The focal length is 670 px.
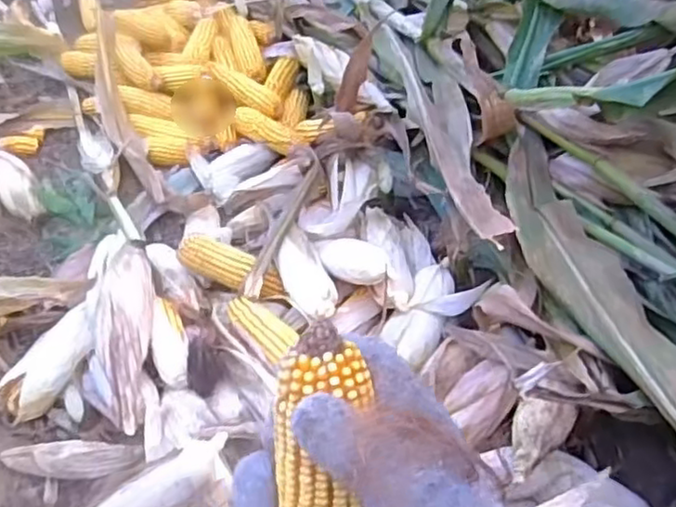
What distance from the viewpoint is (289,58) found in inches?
56.70

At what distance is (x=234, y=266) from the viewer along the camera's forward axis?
1.06 m

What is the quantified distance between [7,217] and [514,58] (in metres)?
0.95

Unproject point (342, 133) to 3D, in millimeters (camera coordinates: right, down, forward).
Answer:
(9, -207, 1156)

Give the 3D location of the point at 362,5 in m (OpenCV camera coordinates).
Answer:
(0.051, -0.496, 1.331)

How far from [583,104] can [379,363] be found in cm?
71.7

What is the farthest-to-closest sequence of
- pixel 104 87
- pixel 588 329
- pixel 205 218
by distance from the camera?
1. pixel 104 87
2. pixel 205 218
3. pixel 588 329

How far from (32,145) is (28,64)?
261 mm

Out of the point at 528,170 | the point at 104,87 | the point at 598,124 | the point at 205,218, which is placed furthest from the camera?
the point at 104,87

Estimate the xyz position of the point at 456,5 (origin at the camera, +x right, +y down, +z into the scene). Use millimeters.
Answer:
(220, -461, 1224)

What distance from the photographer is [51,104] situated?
1.50 meters

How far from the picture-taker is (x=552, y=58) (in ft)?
3.47

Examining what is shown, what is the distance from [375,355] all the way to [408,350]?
1.930 feet

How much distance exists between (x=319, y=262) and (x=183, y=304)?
0.713ft

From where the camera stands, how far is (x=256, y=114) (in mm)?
1326

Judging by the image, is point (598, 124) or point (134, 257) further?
point (134, 257)

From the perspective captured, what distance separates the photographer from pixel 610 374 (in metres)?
0.79

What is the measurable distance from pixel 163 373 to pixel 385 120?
0.61 metres

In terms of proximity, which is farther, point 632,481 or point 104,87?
point 104,87

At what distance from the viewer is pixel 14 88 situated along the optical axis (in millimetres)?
1535

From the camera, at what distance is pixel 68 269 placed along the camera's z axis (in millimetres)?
1168

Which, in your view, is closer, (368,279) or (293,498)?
(293,498)

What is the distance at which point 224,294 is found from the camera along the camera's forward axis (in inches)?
42.87
